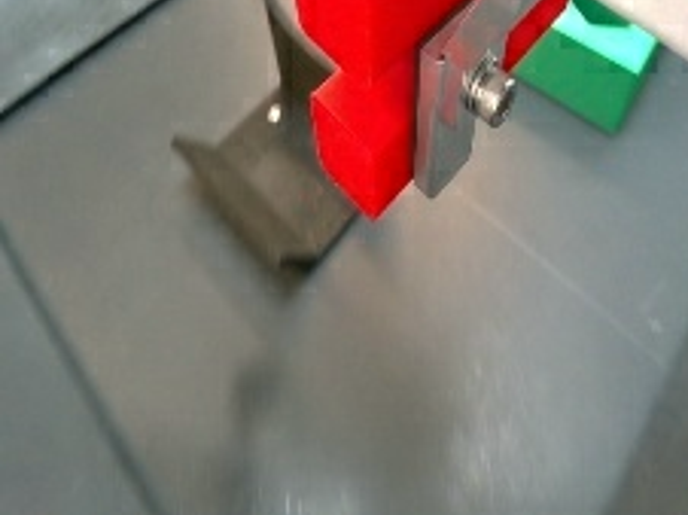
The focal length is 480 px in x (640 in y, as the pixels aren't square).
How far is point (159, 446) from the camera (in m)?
0.283
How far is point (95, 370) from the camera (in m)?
0.306
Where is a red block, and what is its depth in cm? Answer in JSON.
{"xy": [363, 135], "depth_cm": 12.4}
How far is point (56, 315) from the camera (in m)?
0.326
